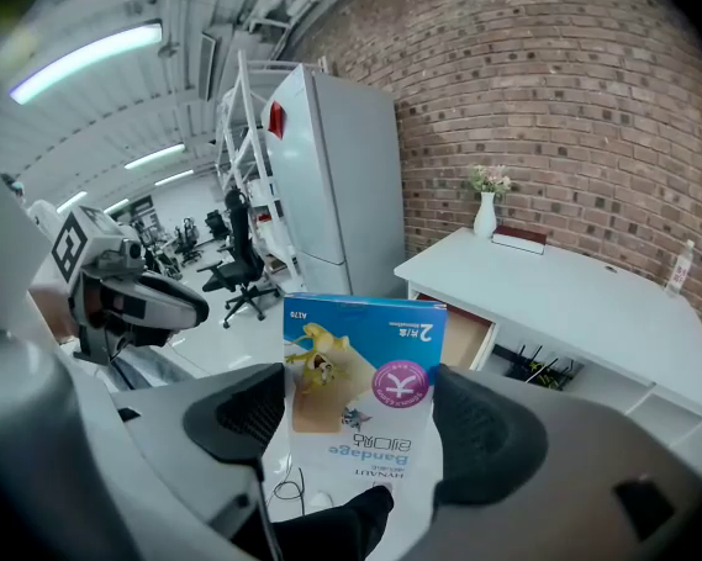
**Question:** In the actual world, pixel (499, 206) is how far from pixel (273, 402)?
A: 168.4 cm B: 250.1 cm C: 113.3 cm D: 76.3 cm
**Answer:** C

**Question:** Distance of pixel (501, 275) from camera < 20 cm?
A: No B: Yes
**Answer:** A

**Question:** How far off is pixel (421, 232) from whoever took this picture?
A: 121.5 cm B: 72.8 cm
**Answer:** A

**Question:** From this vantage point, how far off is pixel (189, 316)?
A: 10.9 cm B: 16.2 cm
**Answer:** B

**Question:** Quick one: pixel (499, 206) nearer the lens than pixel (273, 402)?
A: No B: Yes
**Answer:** A

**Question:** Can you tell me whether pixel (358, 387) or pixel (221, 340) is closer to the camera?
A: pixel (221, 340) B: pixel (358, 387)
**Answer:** B

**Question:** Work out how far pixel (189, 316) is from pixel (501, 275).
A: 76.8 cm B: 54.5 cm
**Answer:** A

